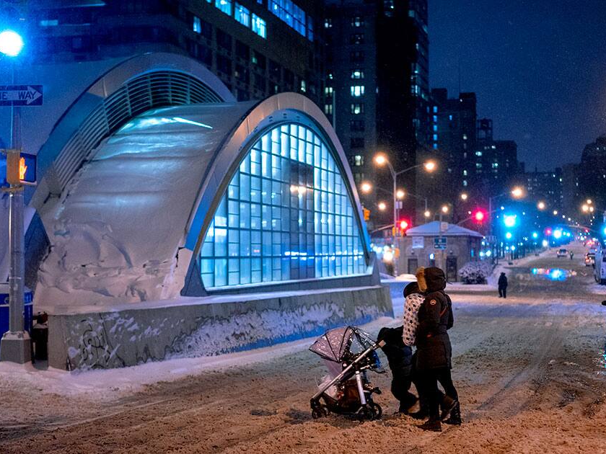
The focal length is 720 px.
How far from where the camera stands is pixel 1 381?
11208 mm

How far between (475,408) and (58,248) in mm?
14425

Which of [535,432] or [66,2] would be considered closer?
[535,432]

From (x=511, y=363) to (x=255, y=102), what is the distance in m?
15.3

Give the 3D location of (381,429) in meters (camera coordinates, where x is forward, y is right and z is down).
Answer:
(8.32, 0.90, 2.33)

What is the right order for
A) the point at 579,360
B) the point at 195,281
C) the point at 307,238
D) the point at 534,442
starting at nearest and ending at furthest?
the point at 534,442 → the point at 579,360 → the point at 195,281 → the point at 307,238

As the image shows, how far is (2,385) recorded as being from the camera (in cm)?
1106

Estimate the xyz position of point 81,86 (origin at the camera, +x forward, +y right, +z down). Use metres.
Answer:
(22.61, -6.93, -4.41)

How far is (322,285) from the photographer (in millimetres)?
33535

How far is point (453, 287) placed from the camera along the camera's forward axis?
51137 millimetres

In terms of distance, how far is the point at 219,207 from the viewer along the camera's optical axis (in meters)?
24.2

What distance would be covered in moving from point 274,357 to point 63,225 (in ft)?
29.4

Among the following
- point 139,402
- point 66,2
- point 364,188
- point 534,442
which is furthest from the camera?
point 364,188

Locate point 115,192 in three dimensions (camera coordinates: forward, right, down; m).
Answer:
(22.38, -5.79, -1.06)

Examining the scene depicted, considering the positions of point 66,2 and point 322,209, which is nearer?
point 322,209

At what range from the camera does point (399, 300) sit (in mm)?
38271

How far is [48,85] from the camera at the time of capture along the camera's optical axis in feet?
75.6

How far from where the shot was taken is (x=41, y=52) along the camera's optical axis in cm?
6965

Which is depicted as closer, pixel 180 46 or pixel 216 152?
pixel 216 152

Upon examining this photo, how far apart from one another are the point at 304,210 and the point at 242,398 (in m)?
21.5

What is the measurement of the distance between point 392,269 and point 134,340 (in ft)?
165

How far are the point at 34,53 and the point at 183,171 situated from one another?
5201 centimetres

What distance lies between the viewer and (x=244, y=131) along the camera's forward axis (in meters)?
25.2
